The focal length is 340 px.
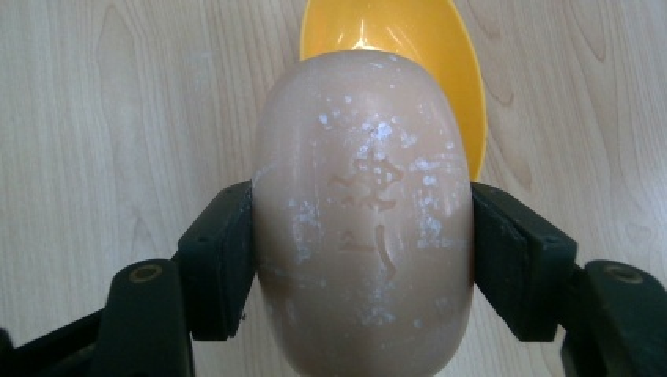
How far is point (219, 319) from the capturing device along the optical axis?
69mm

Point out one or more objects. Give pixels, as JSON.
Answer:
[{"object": "orange bowl", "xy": [449, 54]}]

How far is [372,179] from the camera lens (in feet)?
0.234

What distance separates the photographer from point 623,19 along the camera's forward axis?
0.209 metres

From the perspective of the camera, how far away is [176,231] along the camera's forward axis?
0.191 meters

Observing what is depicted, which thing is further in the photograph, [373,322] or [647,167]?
[647,167]

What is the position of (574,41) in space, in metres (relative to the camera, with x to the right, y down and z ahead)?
(0.148, -0.090, 0.207)

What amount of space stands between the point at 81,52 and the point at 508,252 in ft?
0.797

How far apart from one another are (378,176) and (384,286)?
0.023 meters

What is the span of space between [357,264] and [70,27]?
0.234m

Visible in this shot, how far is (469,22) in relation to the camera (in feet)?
0.674

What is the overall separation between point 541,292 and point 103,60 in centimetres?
24.0

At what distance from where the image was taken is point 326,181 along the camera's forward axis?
7.2 centimetres

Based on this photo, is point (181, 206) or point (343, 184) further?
point (181, 206)

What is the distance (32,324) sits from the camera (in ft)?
0.610

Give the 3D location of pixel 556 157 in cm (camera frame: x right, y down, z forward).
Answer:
(13.2, -1.8, 20.0)

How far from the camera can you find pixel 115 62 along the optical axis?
7.83 inches
